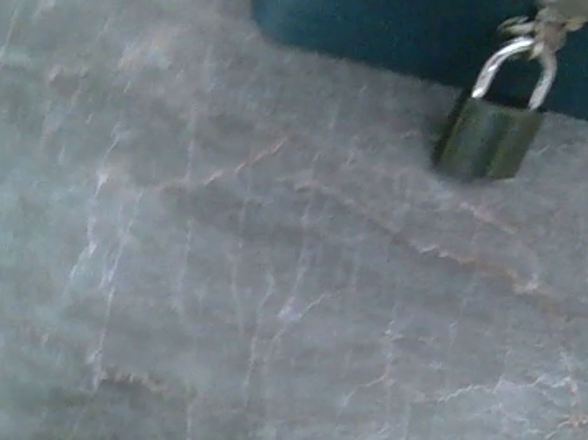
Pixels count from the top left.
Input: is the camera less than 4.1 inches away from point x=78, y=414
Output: no
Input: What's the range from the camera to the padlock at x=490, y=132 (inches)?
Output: The padlock at x=490, y=132 appears at a camera distance of 9 inches.
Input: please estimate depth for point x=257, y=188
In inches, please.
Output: From the lens, point x=257, y=188 is about 8 inches away.
